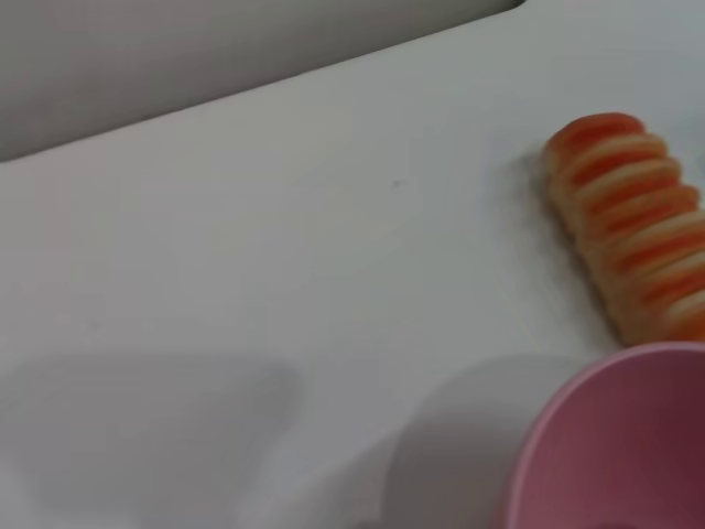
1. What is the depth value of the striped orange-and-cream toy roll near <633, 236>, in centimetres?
28.2 cm
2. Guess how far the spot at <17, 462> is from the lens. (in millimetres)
216 mm
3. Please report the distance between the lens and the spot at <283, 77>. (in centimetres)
37.2 cm
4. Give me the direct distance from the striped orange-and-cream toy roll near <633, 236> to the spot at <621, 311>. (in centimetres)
3.2 cm
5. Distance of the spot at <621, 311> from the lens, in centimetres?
28.2 cm
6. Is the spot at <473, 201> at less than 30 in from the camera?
yes
